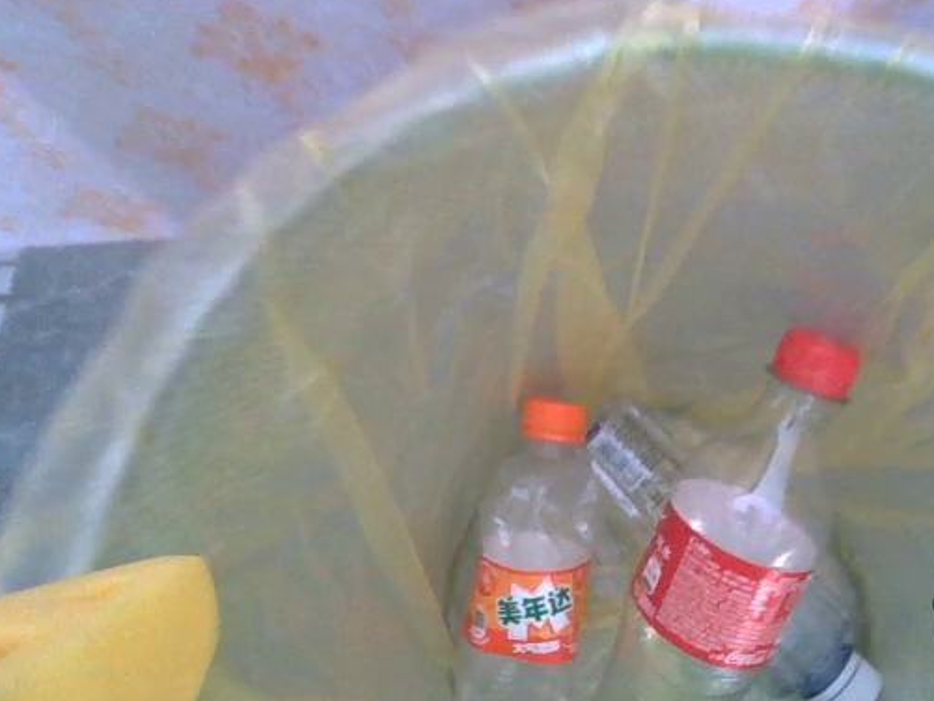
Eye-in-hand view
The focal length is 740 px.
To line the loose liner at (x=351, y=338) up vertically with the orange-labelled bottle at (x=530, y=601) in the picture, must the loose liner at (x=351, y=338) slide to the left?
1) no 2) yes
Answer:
1
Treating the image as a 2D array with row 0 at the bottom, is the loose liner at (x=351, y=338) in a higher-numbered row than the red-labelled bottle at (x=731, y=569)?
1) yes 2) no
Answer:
1
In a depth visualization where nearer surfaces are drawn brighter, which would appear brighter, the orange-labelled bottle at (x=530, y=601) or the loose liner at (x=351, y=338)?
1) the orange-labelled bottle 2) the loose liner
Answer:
2
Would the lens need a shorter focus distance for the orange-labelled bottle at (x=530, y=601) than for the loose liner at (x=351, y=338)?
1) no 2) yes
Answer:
1
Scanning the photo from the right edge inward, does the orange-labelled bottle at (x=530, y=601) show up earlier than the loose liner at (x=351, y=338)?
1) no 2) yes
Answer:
2
